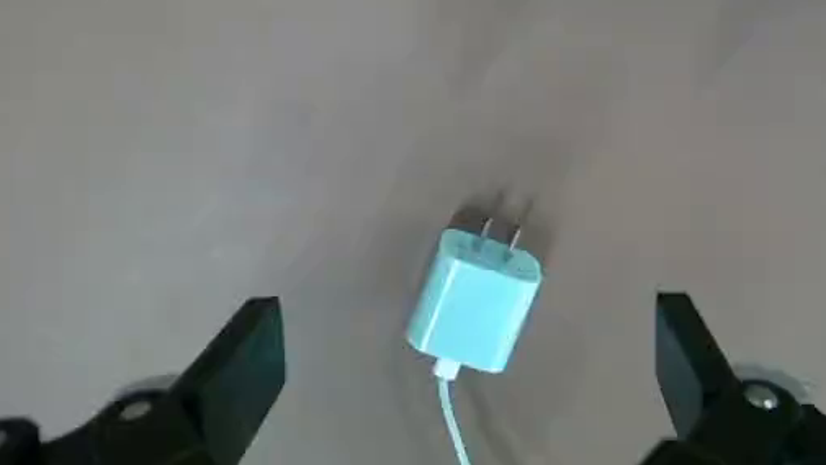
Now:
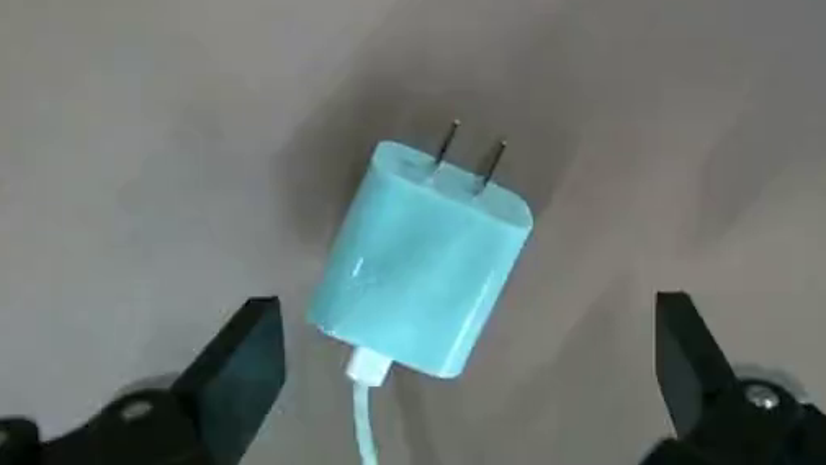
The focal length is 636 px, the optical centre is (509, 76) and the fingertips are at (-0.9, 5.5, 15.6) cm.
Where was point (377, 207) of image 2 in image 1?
[445, 276]
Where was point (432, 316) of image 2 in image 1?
[483, 336]
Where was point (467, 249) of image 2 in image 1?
[501, 297]
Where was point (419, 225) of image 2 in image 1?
[471, 285]
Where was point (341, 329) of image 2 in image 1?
[427, 348]
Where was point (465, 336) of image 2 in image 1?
[505, 346]
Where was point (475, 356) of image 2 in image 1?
[513, 358]
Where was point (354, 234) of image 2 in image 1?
[432, 292]
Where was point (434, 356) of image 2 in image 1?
[486, 359]
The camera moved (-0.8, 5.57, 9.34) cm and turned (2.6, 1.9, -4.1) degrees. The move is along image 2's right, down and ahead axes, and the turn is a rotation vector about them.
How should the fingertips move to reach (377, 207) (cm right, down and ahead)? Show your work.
Match in image 1: (445, 276)
Lens distortion: small
Without the rotation = (445, 276) rotated by (-2.6, -1.9, 4.1) degrees = (407, 303)
Disparity in y = 303 - 207 = 96 px
Pixels from centre = 303 - 76 = 227 px
Depth = (focal length * move down - pixels from centre * move ahead) / disparity = (636 * 5.57 - 227 * 9.34) / 96 = (3542.52 - 2120.18) / 96 = 1422.34 / 96 = 14.8 cm
Right of the camera = (x - centre x) * depth / focal length = (377 - 509) * 14.8 / 636 = -3.1 cm
Down from the camera = (y - centre y) * depth / focal length = (207 - 76) * 14.8 / 636 = 3.0 cm
From the fingertips = (right, down, depth) - fingertips = (-3.1, 3.0, 14.8) - (-0.9, 5.5, 15.6) = (-2.2, -2.5, -0.8) cm
Between the fingers? no
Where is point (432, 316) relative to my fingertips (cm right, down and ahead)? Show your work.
Match in image 1: (483, 336)
Lens distortion: small
Without the rotation = (483, 336) rotated by (-2.6, -1.9, 4.1) degrees = (441, 368)
Disparity in y = 368 - 316 = 52 px
Pixels from centre = 368 - 76 = 292 px
Depth = (focal length * move down - pixels from centre * move ahead) / disparity = (636 * 5.57 - 292 * 9.34) / 52 = (3542.52 - 2727.28) / 52 = 815.24 / 52 = 15.7 cm
Right of the camera = (x - centre x) * depth / focal length = (432 - 509) * 15.7 / 636 = -1.9 cm
Down from the camera = (y - centre y) * depth / focal length = (316 - 76) * 15.7 / 636 = 5.9 cm
From the fingertips = (right, down, depth) - fingertips = (-1.9, 5.9, 15.7) - (-0.9, 5.5, 15.6) = (-1.0, 0.4, 0.1) cm
Between the fingers? yes
